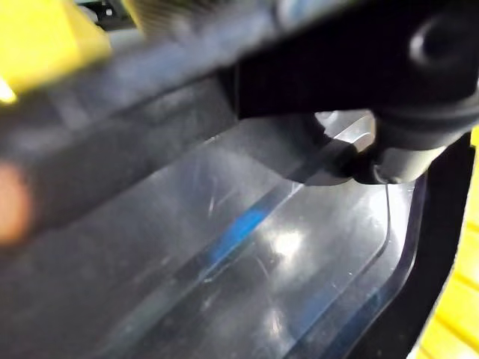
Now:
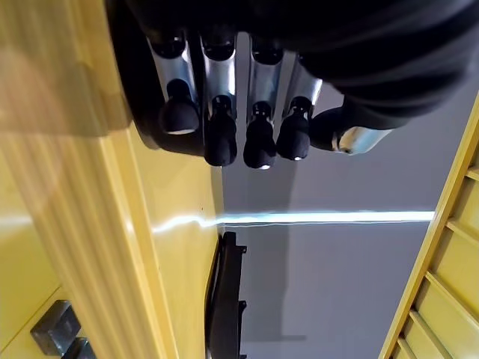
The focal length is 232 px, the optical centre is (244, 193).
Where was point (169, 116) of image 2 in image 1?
moved
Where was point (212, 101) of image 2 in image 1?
moved
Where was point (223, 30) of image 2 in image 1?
on the gripper
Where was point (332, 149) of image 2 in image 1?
on the gripper
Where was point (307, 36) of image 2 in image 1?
on the gripper
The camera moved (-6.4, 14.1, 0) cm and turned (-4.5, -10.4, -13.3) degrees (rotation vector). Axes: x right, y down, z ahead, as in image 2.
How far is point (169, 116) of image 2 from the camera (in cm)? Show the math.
Match in image 1: it moved, so can't triangulate
Depth ≈ 9.3 cm
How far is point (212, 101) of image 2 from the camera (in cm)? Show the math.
Match in image 1: it moved, so can't triangulate
Depth ≈ 10.9 cm
